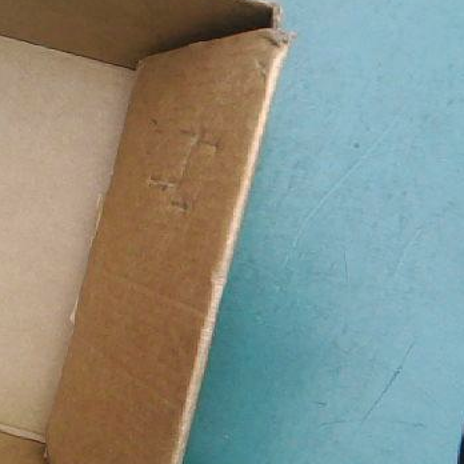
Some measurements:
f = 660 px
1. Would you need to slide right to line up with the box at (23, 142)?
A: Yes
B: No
B
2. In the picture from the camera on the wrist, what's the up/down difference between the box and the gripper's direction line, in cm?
1.2 cm up
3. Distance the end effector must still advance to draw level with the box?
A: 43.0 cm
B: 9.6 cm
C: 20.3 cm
C
